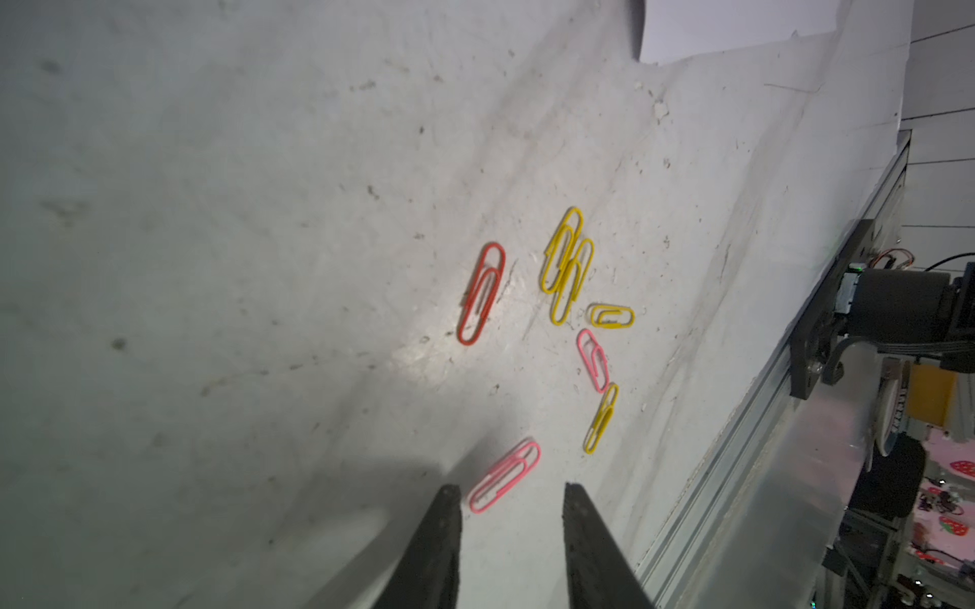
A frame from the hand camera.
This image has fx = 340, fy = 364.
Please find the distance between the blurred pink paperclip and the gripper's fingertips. About 0.6 in.
